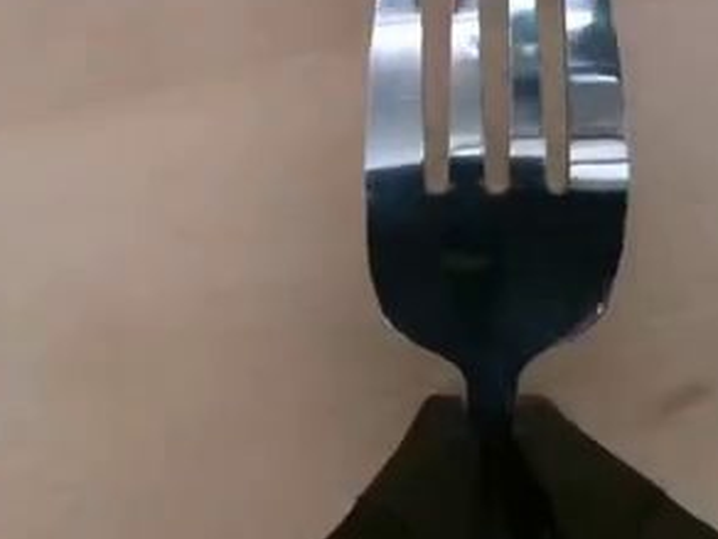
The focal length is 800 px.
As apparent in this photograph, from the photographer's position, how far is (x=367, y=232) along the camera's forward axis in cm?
10.0

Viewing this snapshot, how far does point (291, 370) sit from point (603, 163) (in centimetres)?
5.0

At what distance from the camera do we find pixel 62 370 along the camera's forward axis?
0.111 m

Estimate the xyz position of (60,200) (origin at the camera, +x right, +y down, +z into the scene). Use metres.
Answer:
(-0.040, -0.009, 0.109)

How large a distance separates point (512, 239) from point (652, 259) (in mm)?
23

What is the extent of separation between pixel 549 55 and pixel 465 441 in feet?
0.162

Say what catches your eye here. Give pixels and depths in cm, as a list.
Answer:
- fork (490,109): 10.1 cm

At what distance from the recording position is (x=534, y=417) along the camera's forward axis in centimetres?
9.6

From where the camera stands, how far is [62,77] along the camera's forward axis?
108mm

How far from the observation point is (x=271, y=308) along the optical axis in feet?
0.360

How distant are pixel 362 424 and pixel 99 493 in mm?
38

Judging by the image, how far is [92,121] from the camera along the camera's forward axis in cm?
10.8

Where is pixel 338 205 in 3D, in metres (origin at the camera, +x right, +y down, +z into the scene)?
(-0.003, -0.009, 0.108)

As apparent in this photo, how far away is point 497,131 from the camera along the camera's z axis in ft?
0.329

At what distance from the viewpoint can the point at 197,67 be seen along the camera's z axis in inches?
4.23
